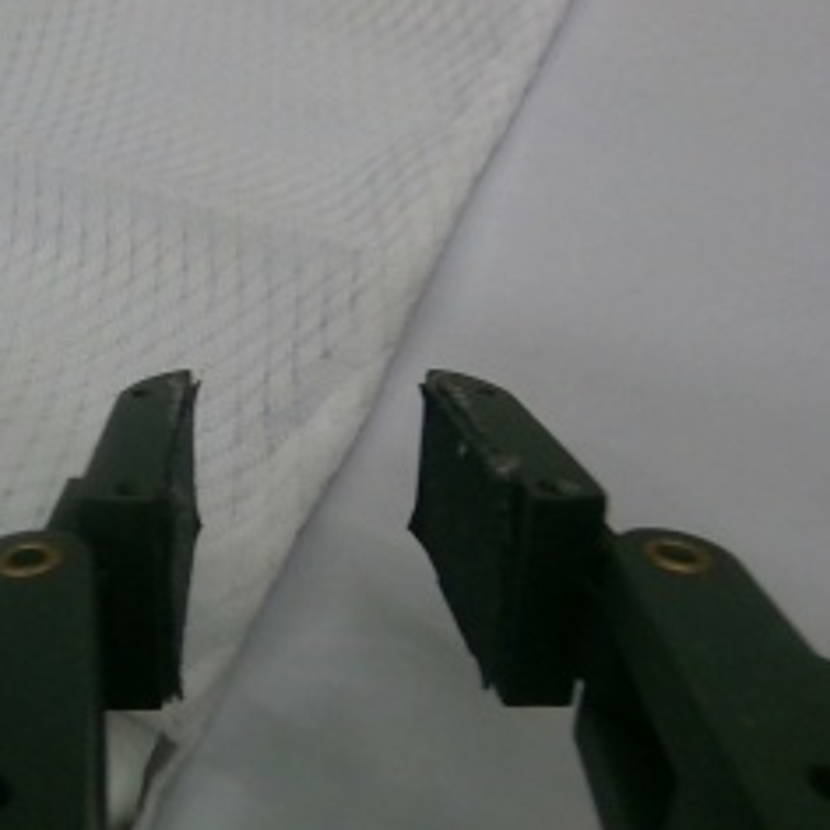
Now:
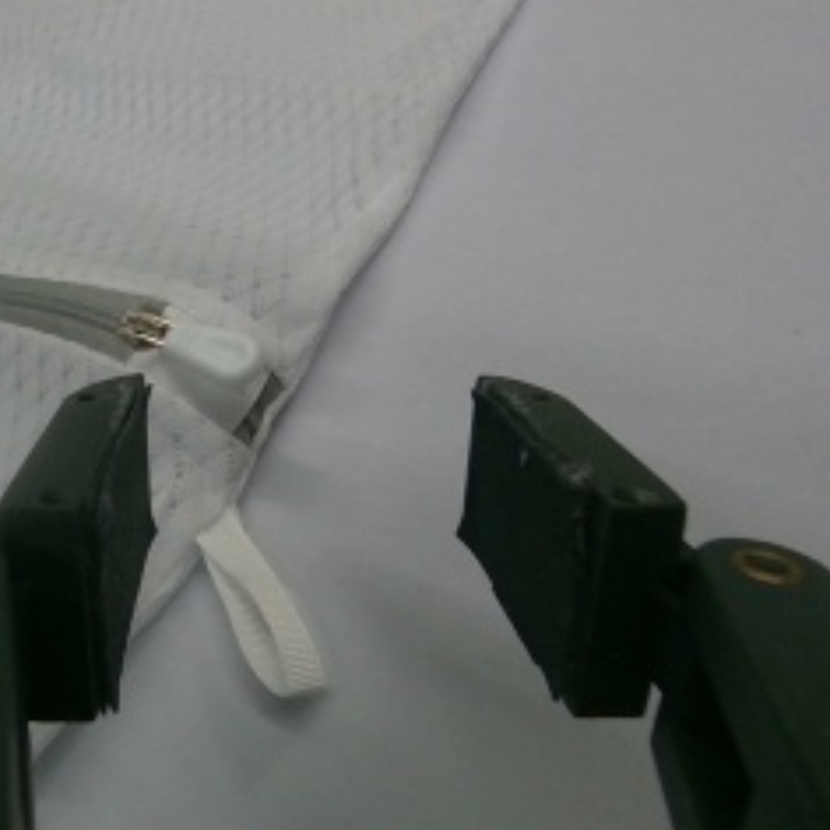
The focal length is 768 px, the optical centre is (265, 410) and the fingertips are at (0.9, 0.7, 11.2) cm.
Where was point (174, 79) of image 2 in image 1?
[70, 180]
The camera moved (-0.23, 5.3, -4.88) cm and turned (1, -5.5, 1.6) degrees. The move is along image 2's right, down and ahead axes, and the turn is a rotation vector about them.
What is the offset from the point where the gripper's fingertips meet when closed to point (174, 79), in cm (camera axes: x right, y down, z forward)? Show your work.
Same point in image 1: (70, 180)
Lens distortion: small
With the camera's turn undone = (70, 180) rotated by (-1, 5.5, -1.6) degrees = (142, 203)
Shift in y = 203 - 79 = 124 px
Pixels from centre = 203 - 410 = -207 px
Depth = (focal length * move down - pixels from centre * move ahead) / shift = (768 * 5.3 - (-207) * (-4.88)) / 124 = (4070.4 - 1010.16) / 124 = 3060.24 / 124 = 24.7 cm
Right of the camera = (x - centre x) * depth / focal length = (174 - 265) * 24.7 / 768 = -2.9 cm
Down from the camera = (y - centre y) * depth / focal length = (79 - 410) * 24.7 / 768 = -10.6 cm
From the fingertips = (right, down, depth) - fingertips = (-2.9, -10.6, 24.7) - (0.9, 0.7, 11.2) = (-3.8, -11.3, 13.5) cm
Would the fingertips close on that exact spot? no
